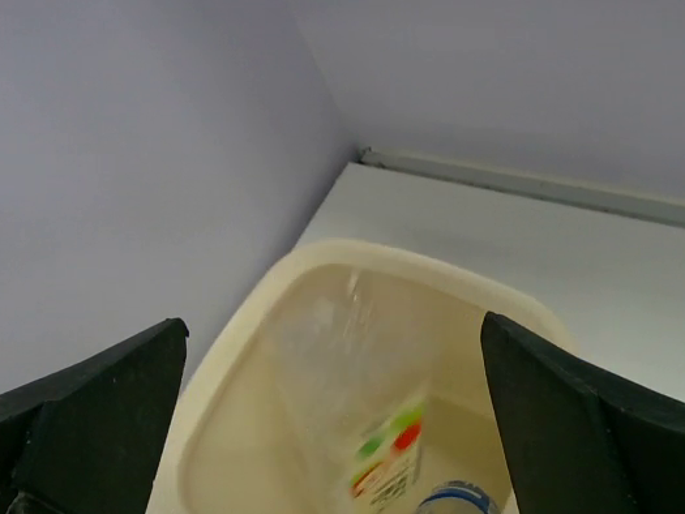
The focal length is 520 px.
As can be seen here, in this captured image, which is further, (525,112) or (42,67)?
(525,112)

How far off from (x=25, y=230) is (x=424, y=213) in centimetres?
44.1

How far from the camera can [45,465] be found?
82mm

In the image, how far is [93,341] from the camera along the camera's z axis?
536 mm

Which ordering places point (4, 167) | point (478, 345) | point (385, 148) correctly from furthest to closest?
1. point (385, 148)
2. point (4, 167)
3. point (478, 345)

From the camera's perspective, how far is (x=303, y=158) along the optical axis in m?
0.714

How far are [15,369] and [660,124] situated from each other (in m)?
0.652

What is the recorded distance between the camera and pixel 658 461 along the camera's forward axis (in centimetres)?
6.4

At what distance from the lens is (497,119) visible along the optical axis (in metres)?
0.589

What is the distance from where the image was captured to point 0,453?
0.072 meters

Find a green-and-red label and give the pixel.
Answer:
(372, 435)

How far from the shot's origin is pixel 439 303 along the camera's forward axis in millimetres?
316

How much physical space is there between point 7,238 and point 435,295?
0.376m

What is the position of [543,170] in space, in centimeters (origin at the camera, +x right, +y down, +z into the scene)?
(24.3, -10.5, 62.0)

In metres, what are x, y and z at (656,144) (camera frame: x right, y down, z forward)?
(0.312, -0.112, 0.502)

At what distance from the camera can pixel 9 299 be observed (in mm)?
462

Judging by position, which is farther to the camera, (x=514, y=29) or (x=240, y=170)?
(x=240, y=170)

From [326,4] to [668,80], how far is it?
0.357m
